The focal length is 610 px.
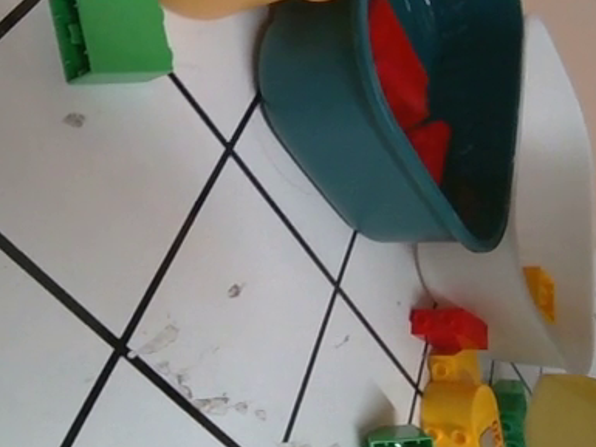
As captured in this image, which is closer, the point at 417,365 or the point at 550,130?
the point at 417,365

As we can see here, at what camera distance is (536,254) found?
511 mm

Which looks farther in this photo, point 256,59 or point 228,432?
point 256,59

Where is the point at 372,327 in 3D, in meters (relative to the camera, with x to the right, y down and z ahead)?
(0.039, 0.056, 0.346)

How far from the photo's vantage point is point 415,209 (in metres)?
0.288

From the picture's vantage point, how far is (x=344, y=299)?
0.328 metres

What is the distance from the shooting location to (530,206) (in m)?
0.539

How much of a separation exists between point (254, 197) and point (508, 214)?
0.151 metres

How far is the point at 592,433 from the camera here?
0.087 meters

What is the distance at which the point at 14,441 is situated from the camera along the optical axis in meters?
0.173

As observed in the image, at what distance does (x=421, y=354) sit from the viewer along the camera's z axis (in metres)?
0.390

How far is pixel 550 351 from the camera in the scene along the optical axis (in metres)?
0.394

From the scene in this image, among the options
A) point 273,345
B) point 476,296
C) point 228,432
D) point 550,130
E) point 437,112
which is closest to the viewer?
point 228,432

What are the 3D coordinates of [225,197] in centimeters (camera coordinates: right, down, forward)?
(-3.1, -1.1, 26.0)

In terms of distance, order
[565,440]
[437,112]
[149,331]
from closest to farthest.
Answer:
[565,440], [149,331], [437,112]

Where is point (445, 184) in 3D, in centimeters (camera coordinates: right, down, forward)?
(8.5, -2.3, 37.0)

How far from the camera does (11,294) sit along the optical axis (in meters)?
0.176

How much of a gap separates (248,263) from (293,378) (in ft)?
0.191

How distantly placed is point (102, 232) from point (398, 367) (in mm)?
216

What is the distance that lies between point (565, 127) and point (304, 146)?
345mm

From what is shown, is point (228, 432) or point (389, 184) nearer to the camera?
point (228, 432)

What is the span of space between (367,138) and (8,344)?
16.0 centimetres

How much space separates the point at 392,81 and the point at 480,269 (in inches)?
4.71
